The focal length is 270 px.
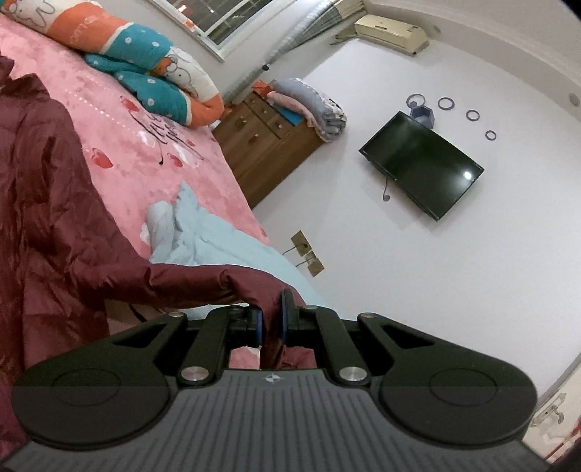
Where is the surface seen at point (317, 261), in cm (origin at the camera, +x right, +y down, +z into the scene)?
(24.1, 19.4, 156.7)

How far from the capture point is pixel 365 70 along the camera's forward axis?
1834 mm

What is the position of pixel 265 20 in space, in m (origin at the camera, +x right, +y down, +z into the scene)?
(-0.102, -1.893, 1.872)

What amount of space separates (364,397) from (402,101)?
1.956m

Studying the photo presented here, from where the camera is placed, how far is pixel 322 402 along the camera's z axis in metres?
0.049

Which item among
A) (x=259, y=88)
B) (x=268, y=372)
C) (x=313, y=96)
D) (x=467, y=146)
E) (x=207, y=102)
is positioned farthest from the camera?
(x=259, y=88)

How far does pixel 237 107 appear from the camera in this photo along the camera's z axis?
2.188m

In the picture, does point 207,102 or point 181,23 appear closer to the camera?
point 207,102

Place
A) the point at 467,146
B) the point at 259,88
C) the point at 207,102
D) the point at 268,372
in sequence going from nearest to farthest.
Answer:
the point at 268,372 < the point at 207,102 < the point at 467,146 < the point at 259,88

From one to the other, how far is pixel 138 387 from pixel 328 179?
5.707 ft

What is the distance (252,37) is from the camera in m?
1.948

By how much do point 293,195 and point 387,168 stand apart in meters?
0.678

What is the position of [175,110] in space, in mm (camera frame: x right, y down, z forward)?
(-284, -334, 663)

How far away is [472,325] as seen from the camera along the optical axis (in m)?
0.950

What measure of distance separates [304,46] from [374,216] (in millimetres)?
1782

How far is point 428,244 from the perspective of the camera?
1.214m

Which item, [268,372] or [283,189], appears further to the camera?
[283,189]

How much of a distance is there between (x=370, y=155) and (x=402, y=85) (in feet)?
2.333

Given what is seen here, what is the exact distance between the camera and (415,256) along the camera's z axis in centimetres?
123.5

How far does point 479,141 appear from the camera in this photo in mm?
1166

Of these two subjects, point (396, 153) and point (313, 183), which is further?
point (313, 183)

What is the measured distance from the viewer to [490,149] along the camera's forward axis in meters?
1.113

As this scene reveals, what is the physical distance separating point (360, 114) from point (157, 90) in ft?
4.965
